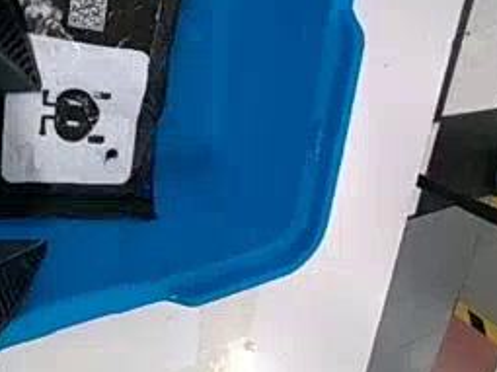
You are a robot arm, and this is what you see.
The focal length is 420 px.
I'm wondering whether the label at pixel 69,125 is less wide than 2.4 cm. no
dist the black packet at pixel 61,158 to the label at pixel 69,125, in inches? 0.6 in
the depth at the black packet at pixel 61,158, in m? 0.194 m
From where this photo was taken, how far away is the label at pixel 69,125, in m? 0.191 m
